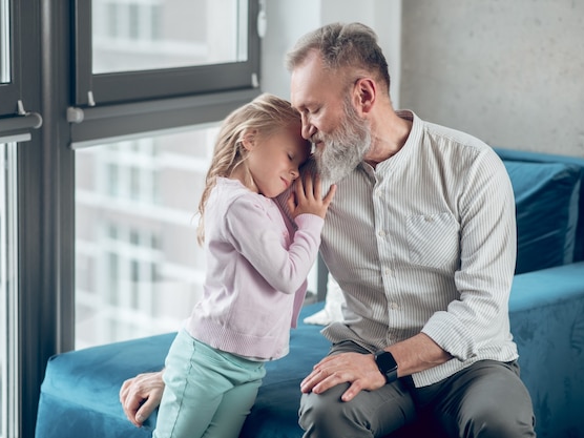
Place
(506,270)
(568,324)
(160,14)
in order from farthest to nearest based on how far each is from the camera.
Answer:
(160,14)
(568,324)
(506,270)

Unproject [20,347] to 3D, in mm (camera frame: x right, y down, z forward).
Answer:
(-698, 329, 2684)

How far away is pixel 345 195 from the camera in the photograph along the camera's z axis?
7.35 feet

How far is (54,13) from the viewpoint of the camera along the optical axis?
2.61 m

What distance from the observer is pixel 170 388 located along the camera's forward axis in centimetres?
215

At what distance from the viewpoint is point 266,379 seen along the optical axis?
2346 mm

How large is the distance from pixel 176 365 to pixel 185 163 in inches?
48.0

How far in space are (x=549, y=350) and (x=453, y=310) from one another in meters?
0.53

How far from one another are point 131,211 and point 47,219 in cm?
50

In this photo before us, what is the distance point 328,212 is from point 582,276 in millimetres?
866

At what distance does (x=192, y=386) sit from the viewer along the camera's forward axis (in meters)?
2.10

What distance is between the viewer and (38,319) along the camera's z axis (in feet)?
8.88

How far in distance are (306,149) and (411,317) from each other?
16.4 inches

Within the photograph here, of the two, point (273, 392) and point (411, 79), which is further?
point (411, 79)

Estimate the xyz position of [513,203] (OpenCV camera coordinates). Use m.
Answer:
(0.47, -0.03, 2.22)

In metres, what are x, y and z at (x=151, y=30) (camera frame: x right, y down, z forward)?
(-0.41, -0.55, 3.04)

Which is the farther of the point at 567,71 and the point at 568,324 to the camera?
the point at 567,71

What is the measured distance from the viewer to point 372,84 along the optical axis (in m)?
2.18

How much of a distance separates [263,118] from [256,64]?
4.10 ft

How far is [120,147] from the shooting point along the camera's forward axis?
3045mm

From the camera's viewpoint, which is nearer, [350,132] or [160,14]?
[350,132]

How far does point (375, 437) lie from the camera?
2.04 meters

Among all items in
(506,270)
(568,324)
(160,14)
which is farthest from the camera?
(160,14)
